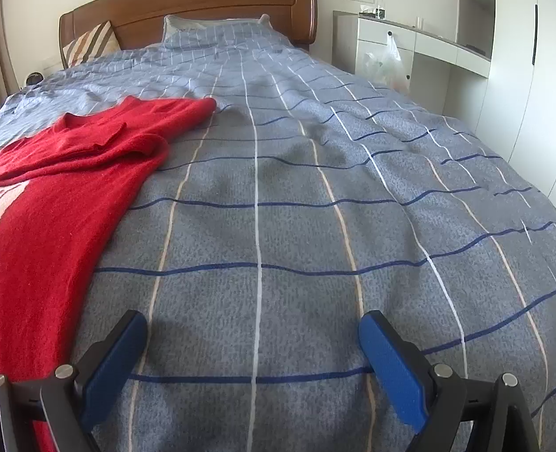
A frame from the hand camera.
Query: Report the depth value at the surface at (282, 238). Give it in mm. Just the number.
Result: 143
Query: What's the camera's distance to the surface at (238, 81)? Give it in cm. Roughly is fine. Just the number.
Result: 41
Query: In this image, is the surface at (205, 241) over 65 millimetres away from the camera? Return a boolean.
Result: True
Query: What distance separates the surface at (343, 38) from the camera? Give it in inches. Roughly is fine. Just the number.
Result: 57
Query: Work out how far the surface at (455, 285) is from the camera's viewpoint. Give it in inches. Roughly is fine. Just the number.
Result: 5
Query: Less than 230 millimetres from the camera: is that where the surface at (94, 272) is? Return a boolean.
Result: True
